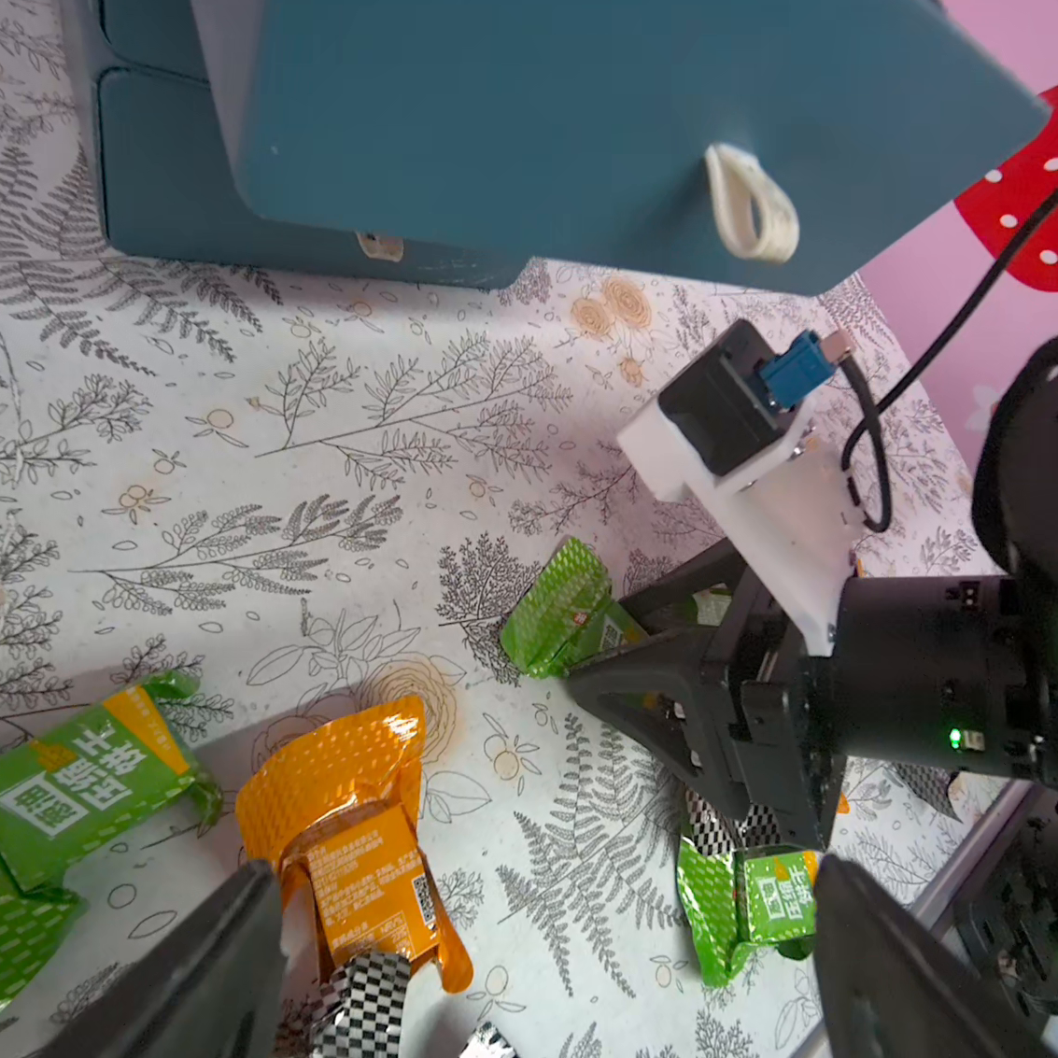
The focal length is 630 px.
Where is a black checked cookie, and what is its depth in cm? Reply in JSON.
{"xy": [364, 1002], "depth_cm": 16.9}
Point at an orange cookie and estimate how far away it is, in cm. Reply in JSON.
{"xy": [355, 820], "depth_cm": 19.2}
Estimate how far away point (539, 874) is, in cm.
22.9
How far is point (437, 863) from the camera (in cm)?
21.3
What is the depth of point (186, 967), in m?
0.064
